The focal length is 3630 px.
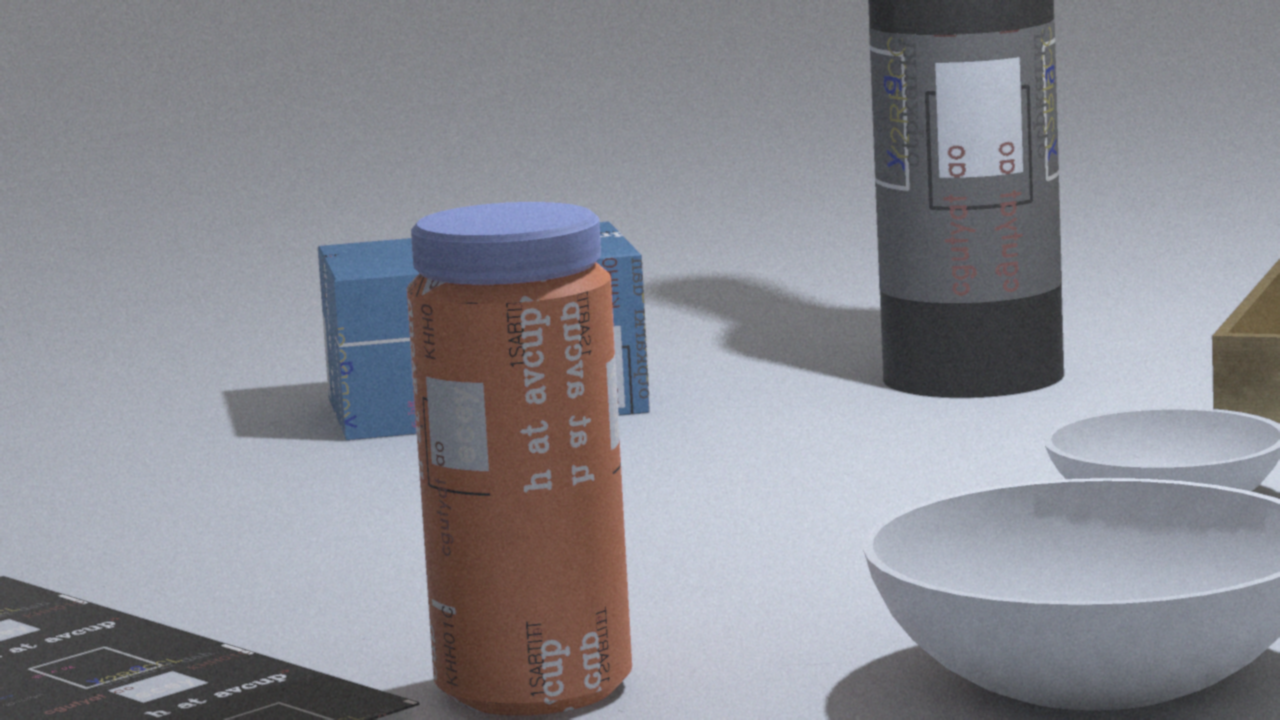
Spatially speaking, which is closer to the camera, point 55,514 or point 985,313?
point 55,514

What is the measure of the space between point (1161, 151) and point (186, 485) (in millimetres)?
799

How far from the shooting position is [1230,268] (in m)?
1.716

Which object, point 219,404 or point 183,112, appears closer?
point 219,404

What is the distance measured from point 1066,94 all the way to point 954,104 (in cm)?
81.4

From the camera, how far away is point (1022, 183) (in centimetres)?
147.4

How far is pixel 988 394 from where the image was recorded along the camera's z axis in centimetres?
148.8

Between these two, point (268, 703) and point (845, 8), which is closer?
point (268, 703)

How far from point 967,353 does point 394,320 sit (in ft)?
0.768

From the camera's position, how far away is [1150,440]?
1.344m

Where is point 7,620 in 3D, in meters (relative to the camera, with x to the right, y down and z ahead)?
(-0.211, 0.087, 1.213)

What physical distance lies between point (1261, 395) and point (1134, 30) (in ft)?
3.880

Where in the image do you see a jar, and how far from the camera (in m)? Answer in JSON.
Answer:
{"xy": [519, 457], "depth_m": 1.091}

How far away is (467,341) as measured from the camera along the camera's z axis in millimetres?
1085

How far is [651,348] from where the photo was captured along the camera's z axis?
63.50 inches

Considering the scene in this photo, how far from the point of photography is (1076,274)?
1.722 meters

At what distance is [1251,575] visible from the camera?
114.0 cm

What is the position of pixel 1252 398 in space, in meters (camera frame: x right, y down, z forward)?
(0.232, 0.015, 1.376)
